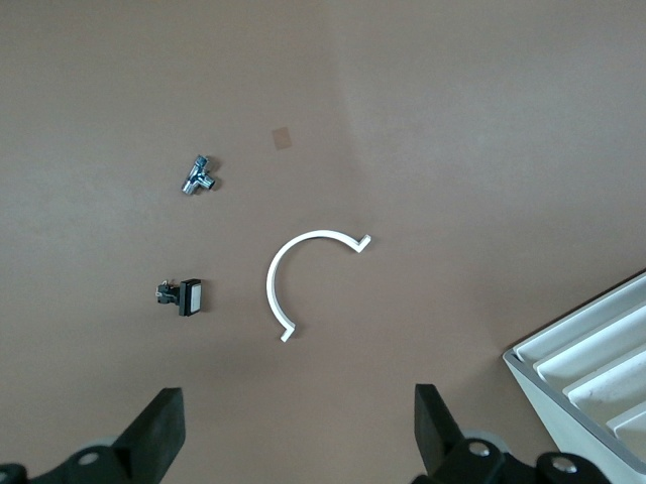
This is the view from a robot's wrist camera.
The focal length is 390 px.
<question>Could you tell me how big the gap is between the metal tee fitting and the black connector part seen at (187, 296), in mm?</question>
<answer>123 millimetres</answer>
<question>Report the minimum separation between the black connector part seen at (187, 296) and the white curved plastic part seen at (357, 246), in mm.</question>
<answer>99 millimetres</answer>
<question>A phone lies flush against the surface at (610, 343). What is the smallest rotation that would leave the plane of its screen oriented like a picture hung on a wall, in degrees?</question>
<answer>82°</answer>
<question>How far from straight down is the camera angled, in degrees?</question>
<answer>5°</answer>
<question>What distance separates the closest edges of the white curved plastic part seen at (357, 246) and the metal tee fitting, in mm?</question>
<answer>133 millimetres</answer>
